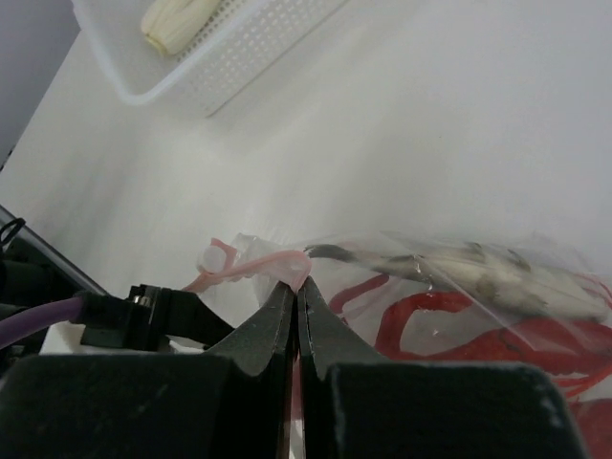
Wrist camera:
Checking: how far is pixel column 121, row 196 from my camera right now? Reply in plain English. Seen from the camera, pixel column 121, row 196 lies at a depth of 0.482 meters.
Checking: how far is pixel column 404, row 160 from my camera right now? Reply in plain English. Seen from the camera, pixel column 404, row 160 lies at a depth of 0.354 meters.
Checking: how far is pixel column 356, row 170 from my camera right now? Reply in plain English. Seen from the camera, pixel column 356, row 170 lies at a depth of 0.370 meters.
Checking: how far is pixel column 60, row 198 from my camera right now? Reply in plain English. Seen from the camera, pixel column 60, row 198 lies at a depth of 0.527 meters.
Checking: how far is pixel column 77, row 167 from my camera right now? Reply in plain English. Seen from the camera, pixel column 77, row 167 lies at a depth of 0.528 meters.
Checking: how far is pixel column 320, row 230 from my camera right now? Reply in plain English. Seen from the camera, pixel column 320, row 230 lies at a depth of 0.369 meters.
